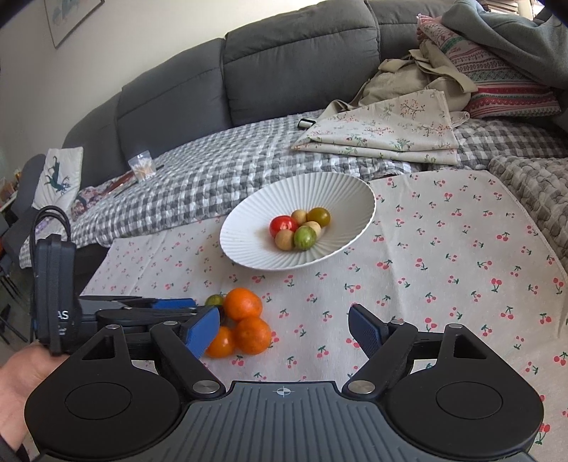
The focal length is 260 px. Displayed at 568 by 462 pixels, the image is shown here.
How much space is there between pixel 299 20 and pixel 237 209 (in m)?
0.800

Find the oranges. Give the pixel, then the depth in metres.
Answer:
[242,303], 0.270 metres

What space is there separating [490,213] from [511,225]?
37 millimetres

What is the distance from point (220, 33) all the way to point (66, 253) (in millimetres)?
1226

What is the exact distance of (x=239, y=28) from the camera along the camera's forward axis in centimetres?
81.7

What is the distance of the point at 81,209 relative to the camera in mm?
813

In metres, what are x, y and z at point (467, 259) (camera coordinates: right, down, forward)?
(0.202, 0.015, 0.246)

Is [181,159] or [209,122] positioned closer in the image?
[181,159]

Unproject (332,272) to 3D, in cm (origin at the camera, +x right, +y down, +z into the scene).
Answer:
(5.5, 3.0, 30.7)

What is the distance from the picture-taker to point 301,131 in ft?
2.070

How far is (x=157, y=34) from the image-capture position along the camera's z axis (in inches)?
34.77

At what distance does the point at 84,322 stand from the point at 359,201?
33.6 cm

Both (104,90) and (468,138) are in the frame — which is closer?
(468,138)

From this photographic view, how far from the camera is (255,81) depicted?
2.637 feet

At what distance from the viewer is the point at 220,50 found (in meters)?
0.847

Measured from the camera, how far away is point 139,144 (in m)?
0.994

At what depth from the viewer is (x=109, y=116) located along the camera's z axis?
999 mm

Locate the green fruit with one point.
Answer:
(215, 300)

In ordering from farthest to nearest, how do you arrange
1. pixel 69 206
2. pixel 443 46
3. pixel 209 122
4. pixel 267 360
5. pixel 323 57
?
1. pixel 69 206
2. pixel 209 122
3. pixel 323 57
4. pixel 443 46
5. pixel 267 360
